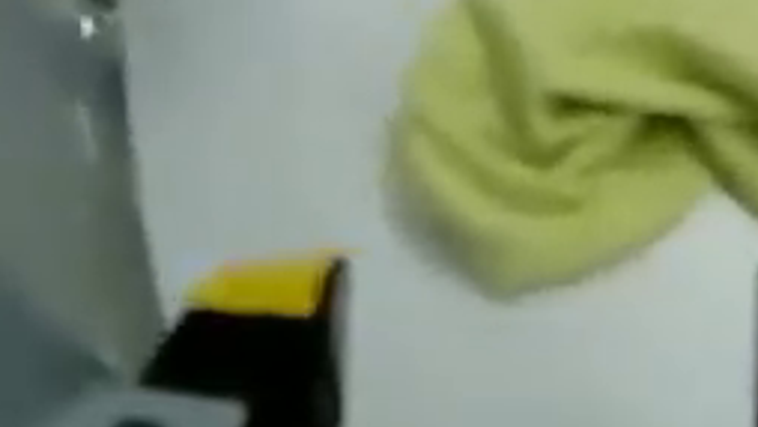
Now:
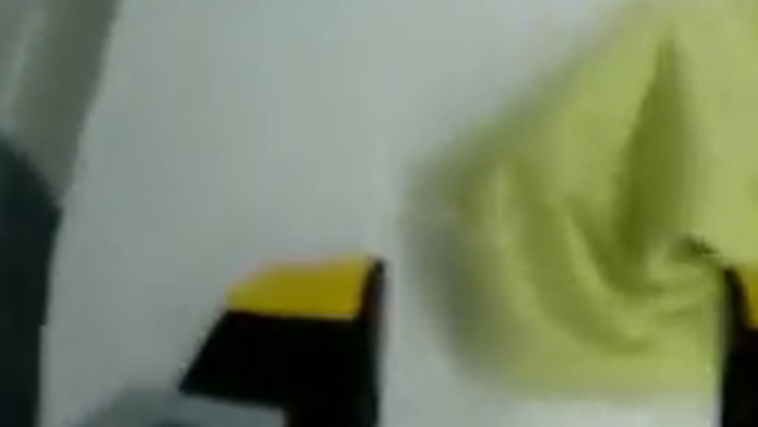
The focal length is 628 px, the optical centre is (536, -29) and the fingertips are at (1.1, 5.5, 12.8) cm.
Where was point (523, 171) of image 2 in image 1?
[431, 131]
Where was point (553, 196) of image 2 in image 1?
[457, 131]
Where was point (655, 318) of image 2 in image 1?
[579, 172]
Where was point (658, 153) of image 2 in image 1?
[510, 66]
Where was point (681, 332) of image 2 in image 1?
[610, 173]
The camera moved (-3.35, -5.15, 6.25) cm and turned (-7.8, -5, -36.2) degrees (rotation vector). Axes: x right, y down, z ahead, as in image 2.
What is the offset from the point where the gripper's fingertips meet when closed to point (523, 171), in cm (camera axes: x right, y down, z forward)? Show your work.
In image 1: (431, 131)
Lens distortion: small
Corrected for the turn = (431, 131) rotated by (7.8, 5, 36.2) degrees = (439, -27)
Parallax in y = -27 - 171 = -198 px
Pixels from centre = -27 - (-29) = 2 px
Depth = (focal length × move down - pixels from centre × move ahead) / parallax = (628 × (-5.15) - 2 × 6.25) / (-198) = (-3234.2 - 12.5) / (-198) = -3246.7 / (-198) = 16.4 cm
Right of the camera ≈ -0.4 cm
Down from the camera ≈ 5.4 cm
From the fingertips = (right, down, depth) - fingertips = (-0.4, 5.4, 16.4) - (1.1, 5.5, 12.8) = (-1.5, -0.1, 3.6) cm
Would the fingertips close on that exact spot? no
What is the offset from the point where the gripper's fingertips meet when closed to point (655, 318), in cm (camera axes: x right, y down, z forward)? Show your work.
In image 1: (579, 172)
Lens distortion: too large to triangulate
Depth by eye ≈ 14.0 cm
Right of the camera ≈ 3.0 cm
Down from the camera ≈ 8.8 cm
From the fingertips = (right, down, depth) - fingertips = (3.0, 8.8, 14.0) - (1.1, 5.5, 12.8) = (1.9, 3.3, 1.2) cm
Would the fingertips close on that exact spot? no
